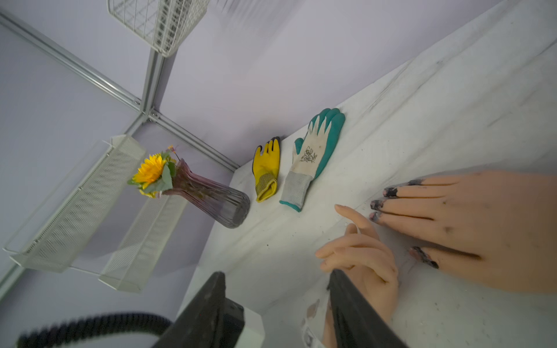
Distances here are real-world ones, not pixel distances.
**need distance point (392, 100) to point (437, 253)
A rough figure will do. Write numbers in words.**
Two hundred forty-five millimetres

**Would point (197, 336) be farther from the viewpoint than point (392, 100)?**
No

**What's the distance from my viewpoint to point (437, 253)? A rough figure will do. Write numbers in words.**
One hundred seventy-three millimetres

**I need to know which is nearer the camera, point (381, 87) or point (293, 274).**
Point (293, 274)

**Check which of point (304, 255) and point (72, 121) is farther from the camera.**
Point (72, 121)

